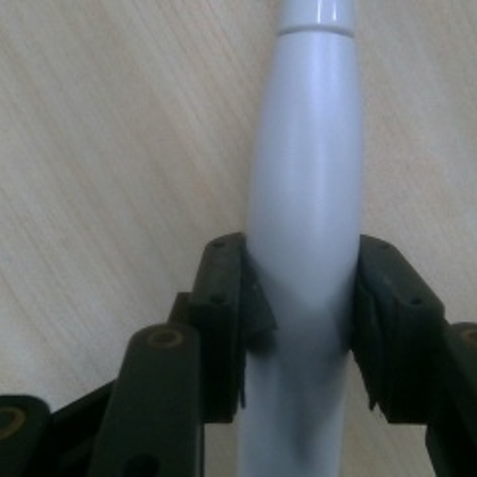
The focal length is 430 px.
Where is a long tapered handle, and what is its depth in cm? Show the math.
Location: (303, 187)
Endpoints: (247, 236), (358, 241)
Size in pixels = sqrt((358 - 247)**2 + (241 - 236)**2) = 111 px
True size ~ 2.3 cm
Depth = focal length * true size / size in pixels = 430 * 2.3 / 111 = 8.9 cm
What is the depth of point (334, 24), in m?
0.086
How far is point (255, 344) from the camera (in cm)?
9.2
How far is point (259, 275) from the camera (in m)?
0.090
